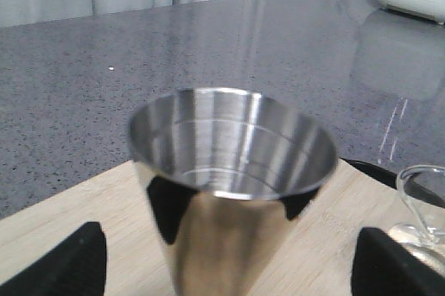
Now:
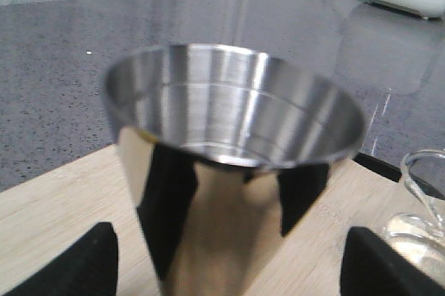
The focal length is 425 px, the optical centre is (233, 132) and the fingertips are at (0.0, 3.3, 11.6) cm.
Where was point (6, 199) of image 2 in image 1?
[39, 210]
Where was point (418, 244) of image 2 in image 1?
[417, 252]
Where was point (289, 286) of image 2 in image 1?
[295, 290]
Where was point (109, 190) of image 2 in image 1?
[131, 201]
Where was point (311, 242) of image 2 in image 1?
[317, 249]
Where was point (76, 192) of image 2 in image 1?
[102, 203]
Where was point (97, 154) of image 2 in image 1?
[120, 168]
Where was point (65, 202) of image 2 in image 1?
[92, 212]
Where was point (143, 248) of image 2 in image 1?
[161, 256]
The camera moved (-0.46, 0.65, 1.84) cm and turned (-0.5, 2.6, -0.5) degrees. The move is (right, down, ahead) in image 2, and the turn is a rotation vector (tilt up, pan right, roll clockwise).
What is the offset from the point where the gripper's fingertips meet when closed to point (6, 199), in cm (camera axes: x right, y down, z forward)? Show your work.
In image 1: (39, 210)
Lens distortion: small
Corrected for the turn = (39, 210) rotated by (0.5, -2.6, 0.5) degrees = (15, 206)
Parallax in x = 15 − 6 = 9 px, too small to triangulate
Depth ≈ 20.5 cm
Right of the camera ≈ -10.8 cm
Down from the camera ≈ 3.2 cm
Offset = (right, down, depth) − fingertips = (-10.8, 3.2, 20.5) − (0.0, 3.3, 11.6) = (-10.8, -0.1, 8.9) cm
If I closed now, would that point be between the fingertips? no
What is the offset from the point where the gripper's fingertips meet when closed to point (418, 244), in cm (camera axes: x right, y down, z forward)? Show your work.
In image 1: (417, 252)
Lens distortion: small
Corrected for the turn = (417, 252) rotated by (0.5, -2.6, 0.5) degrees = (393, 247)
Parallax in x = 393 − 418 = -25 px
Pixels from centre = 393 − 233 = 160 px
Depth = (focal length × move right − pixels from centre × move ahead) ÷ parallax = (425 × (-0.46) − 160 × 1.84) ÷ (-25) = (-195.5 − 294.4) ÷ (-25) = -489.9 ÷ (-25) = 19.6 cm
Right of the camera = (x − centre x) × depth ÷ focal length = (418 − 233) × 19.6 ÷ 425 = 8.5 cm
Down from the camera = (y − centre y) × depth ÷ focal length = (244 − 132) × 19.6 ÷ 425 = 5.2 cm
Offset = (right, down, depth) − fingertips = (8.5, 5.2, 19.6) − (0.0, 3.3, 11.6) = (8.5, 1.9, 8.0) cm
If I closed now, would that point be between the fingertips? no
